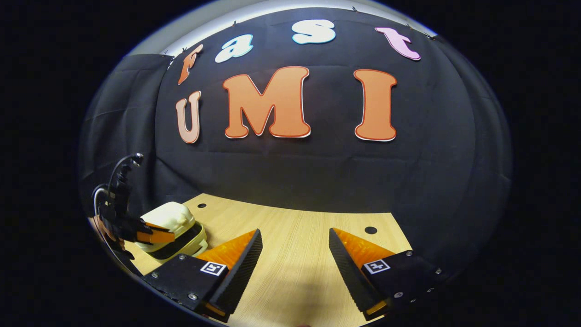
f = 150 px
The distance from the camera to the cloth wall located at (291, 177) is 60 centimeters.
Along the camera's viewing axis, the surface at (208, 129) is 62 centimeters out.
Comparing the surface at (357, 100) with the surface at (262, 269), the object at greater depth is the surface at (357, 100).
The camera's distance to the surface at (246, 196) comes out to 72 centimeters.
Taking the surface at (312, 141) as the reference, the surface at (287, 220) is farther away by 8 centimeters.
